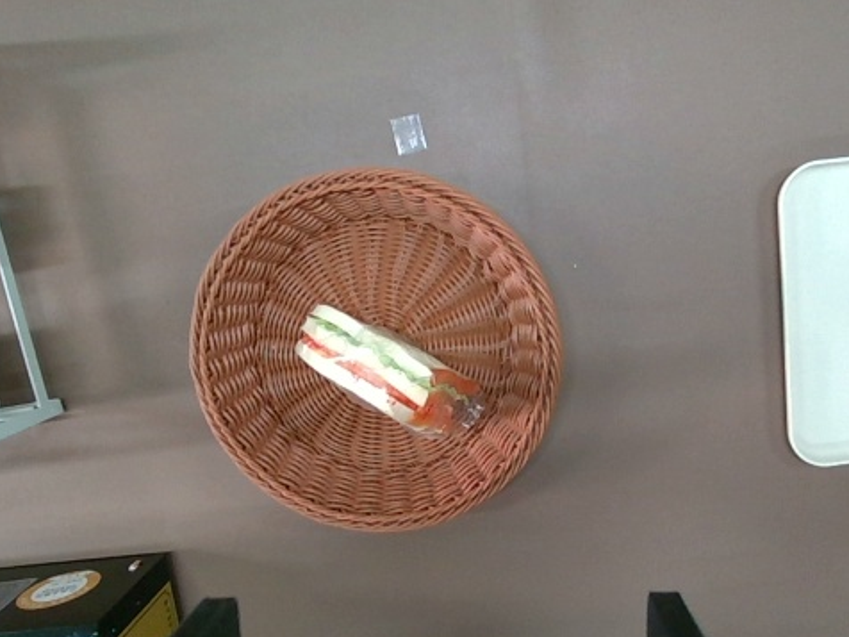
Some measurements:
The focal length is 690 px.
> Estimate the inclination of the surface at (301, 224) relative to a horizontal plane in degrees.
59°
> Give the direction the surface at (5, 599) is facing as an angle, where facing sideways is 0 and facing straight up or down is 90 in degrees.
1°
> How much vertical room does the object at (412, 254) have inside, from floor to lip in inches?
1.8 in
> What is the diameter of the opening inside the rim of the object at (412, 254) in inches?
10.8 in
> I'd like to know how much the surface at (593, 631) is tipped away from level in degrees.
0°
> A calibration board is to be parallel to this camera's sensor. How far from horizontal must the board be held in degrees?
9°
